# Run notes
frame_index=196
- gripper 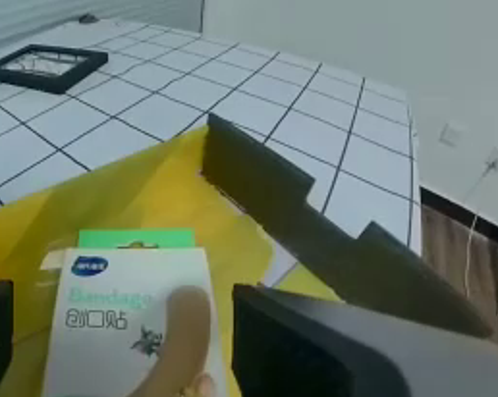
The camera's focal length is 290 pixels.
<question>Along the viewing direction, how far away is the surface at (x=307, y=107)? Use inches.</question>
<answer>13.5 inches</answer>
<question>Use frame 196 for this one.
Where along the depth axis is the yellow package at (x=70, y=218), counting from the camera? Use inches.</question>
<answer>5.7 inches</answer>
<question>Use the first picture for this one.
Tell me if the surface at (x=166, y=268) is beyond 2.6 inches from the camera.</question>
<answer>yes</answer>
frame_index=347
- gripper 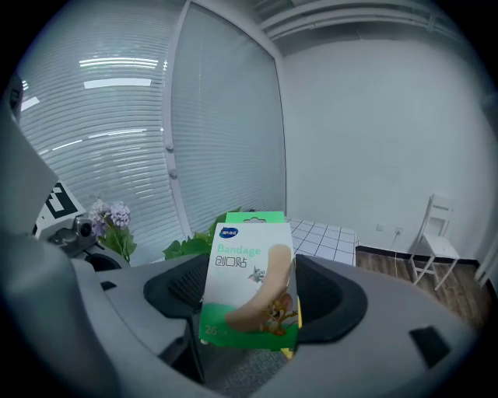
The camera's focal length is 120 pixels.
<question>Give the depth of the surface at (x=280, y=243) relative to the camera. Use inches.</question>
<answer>3.6 inches</answer>
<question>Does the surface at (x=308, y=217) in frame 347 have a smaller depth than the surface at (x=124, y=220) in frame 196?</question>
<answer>no</answer>
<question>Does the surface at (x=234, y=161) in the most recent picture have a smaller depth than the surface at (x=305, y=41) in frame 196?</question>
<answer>yes</answer>
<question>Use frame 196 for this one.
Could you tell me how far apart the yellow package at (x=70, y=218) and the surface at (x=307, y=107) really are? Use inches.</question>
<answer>11.2 inches</answer>
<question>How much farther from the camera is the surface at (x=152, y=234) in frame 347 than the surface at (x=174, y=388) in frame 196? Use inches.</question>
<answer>11.2 inches</answer>
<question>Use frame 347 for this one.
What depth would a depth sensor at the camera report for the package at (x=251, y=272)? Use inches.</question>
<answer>3.1 inches</answer>
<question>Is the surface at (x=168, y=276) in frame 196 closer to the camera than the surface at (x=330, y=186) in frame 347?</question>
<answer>yes</answer>
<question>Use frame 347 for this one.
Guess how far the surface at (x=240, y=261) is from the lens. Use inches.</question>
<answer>3.3 inches</answer>
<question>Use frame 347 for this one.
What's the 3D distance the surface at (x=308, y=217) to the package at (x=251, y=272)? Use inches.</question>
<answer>53.7 inches</answer>
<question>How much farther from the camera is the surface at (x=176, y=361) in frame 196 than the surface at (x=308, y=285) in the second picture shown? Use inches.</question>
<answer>2.0 inches</answer>
